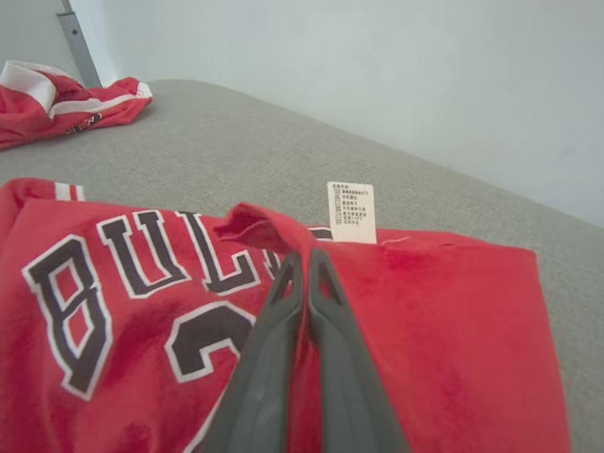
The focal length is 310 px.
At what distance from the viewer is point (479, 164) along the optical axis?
0.44 meters

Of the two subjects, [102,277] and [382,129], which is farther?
[382,129]

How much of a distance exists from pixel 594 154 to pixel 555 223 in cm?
23.1

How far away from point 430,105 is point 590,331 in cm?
38.2

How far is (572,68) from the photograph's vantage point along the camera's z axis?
32.8 cm

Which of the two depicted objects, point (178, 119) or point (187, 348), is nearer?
point (187, 348)

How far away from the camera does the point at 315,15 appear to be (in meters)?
0.49

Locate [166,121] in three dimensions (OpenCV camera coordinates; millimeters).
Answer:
(-144, -112, 349)

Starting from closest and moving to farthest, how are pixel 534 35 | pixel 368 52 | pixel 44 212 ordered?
pixel 44 212 → pixel 534 35 → pixel 368 52

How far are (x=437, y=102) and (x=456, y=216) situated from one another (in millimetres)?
293

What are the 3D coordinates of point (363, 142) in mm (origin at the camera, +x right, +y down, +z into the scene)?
(62, -83, 309)

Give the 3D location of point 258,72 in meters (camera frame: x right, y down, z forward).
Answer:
(-0.080, -0.292, 0.617)

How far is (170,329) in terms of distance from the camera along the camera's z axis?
0.13 metres

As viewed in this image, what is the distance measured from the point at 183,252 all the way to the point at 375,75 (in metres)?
0.43

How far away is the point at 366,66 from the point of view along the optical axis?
48.0 centimetres

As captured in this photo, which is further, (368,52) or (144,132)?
(368,52)

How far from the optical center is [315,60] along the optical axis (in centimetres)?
53.0

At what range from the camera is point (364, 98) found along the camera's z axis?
0.51m

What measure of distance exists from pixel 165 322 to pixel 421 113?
0.45 m

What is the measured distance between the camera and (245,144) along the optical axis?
299mm

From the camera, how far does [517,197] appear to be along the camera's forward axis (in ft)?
0.78

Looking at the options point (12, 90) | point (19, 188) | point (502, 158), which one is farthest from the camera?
point (502, 158)

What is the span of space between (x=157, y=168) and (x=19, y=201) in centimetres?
9.7
